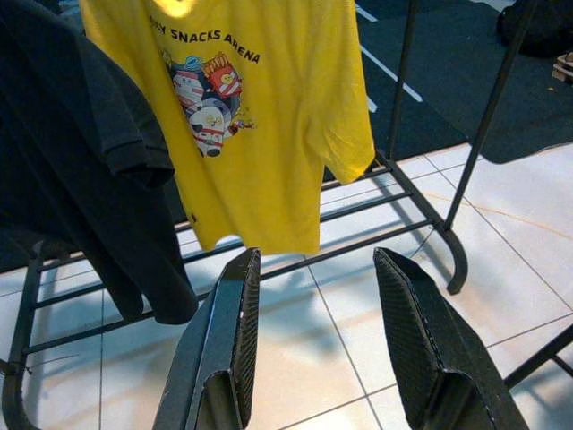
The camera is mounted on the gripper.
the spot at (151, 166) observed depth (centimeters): 35.6
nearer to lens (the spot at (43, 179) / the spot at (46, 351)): spot at (43, 179)
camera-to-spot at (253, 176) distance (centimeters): 57.9
